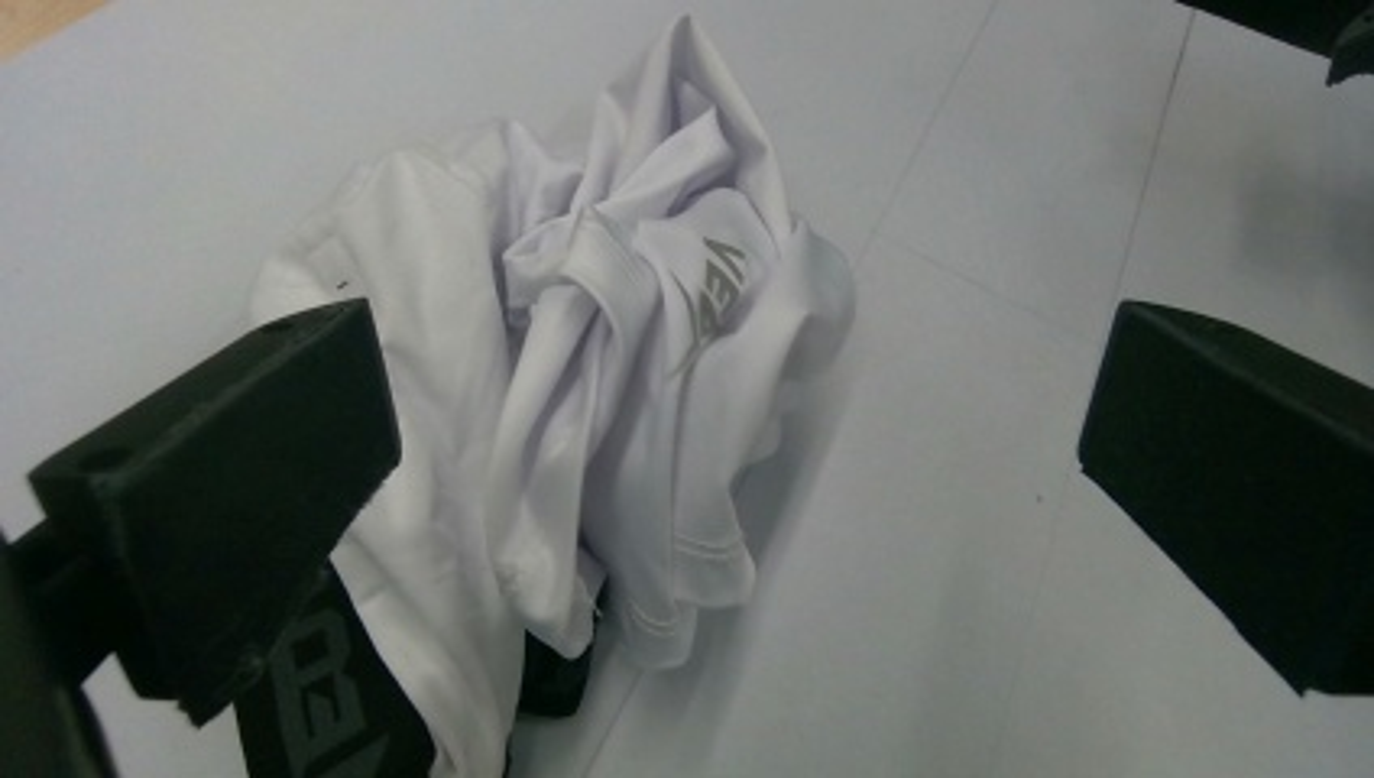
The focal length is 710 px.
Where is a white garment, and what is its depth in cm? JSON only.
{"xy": [607, 293], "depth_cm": 13.1}
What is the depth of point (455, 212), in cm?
16.4
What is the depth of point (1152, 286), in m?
0.275
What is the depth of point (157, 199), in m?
0.232
